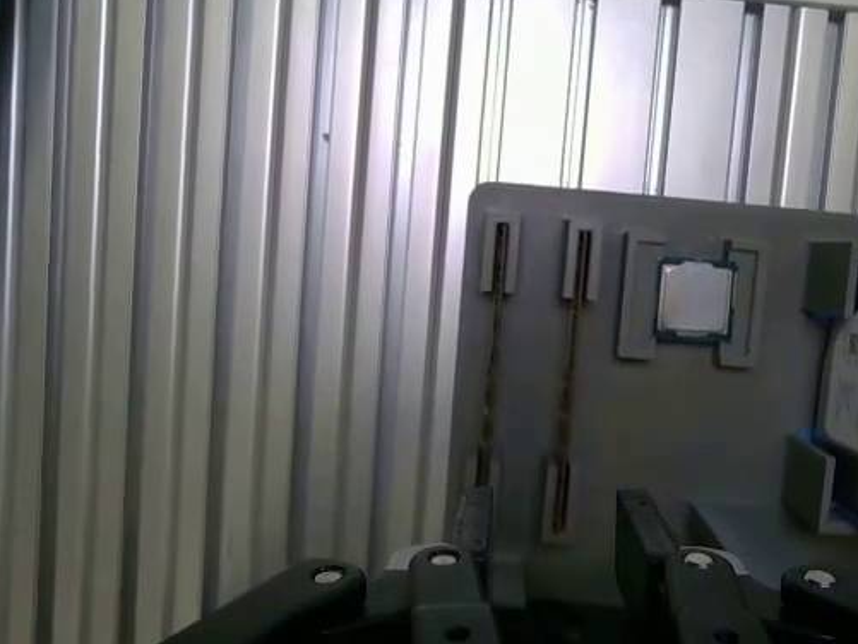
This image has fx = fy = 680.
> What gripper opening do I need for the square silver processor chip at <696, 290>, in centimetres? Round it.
3 cm or so.
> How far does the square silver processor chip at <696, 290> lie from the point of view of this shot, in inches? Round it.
Looks like 12 in.
